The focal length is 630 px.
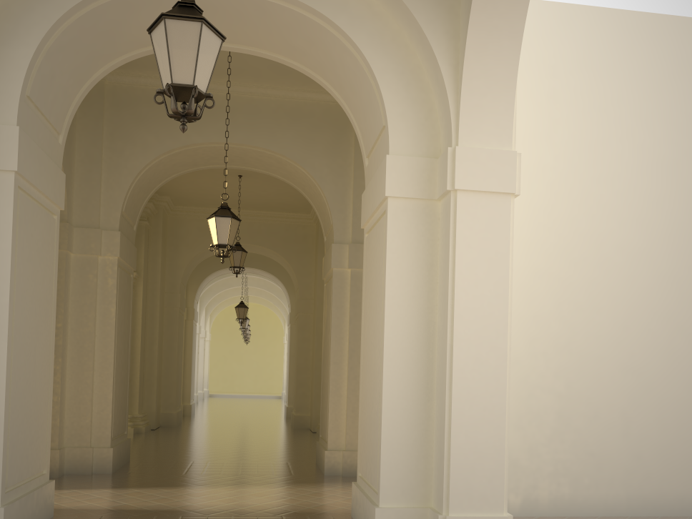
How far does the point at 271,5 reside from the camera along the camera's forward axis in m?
7.02

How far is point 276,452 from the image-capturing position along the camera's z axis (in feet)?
42.6

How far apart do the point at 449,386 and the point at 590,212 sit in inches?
148

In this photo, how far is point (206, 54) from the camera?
14.0ft

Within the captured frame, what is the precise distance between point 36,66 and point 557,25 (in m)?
6.34

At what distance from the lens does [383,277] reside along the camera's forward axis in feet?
21.6

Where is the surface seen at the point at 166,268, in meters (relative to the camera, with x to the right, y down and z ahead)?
(-5.39, 0.28, 18.90)

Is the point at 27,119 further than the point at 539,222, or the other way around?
the point at 539,222

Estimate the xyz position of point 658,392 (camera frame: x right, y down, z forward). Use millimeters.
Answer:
(4120, 1750, 8139)

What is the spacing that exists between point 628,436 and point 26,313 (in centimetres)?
734

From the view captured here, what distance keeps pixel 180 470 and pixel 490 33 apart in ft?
26.8

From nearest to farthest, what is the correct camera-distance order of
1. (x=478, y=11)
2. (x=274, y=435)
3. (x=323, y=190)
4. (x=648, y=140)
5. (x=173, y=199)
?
(x=478, y=11) < (x=648, y=140) < (x=323, y=190) < (x=274, y=435) < (x=173, y=199)

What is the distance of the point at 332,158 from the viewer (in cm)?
1130

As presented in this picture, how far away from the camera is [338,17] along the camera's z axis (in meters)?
6.82

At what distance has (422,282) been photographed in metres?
6.48

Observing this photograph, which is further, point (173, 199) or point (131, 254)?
point (173, 199)

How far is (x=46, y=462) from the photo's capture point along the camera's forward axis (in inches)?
269

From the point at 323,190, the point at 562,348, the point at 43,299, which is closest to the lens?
the point at 43,299

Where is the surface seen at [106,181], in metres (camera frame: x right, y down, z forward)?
(-3.97, -1.26, 10.66)

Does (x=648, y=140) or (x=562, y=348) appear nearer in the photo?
(x=562, y=348)

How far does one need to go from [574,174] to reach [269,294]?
29239 mm

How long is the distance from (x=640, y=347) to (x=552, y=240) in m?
1.84

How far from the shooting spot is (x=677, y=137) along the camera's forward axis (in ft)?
28.8
